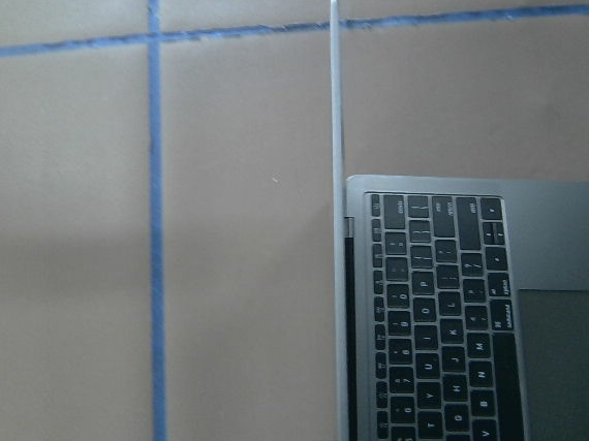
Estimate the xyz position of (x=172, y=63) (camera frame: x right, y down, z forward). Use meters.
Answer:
(-0.104, -0.133, 0.410)

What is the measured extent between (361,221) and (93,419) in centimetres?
23.7

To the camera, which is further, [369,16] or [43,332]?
[369,16]

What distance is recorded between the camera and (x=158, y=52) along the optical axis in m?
0.413

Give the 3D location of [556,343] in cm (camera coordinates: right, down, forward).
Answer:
(17.7, 8.3, 32.1)

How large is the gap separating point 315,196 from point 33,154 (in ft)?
0.763

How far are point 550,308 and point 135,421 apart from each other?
30.2 cm

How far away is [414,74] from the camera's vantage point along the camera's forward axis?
0.402 m

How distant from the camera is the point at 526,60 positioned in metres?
0.402

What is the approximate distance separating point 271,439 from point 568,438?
7.73 inches

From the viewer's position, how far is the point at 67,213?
1.255 feet

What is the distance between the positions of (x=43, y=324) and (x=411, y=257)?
10.81 inches

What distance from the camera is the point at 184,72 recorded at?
40.7cm

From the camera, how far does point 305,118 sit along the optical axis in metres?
0.396

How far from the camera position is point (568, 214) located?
350 millimetres

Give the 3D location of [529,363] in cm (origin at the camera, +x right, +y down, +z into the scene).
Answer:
(15.6, 9.5, 31.6)

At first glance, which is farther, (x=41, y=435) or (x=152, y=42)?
(x=152, y=42)

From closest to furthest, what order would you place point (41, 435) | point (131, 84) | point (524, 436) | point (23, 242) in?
point (524, 436), point (41, 435), point (23, 242), point (131, 84)

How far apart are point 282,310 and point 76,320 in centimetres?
15.3

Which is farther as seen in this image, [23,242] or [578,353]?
[23,242]

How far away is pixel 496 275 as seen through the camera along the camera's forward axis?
331 millimetres

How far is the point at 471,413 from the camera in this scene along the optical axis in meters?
0.303

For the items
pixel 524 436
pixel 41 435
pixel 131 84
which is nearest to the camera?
pixel 524 436
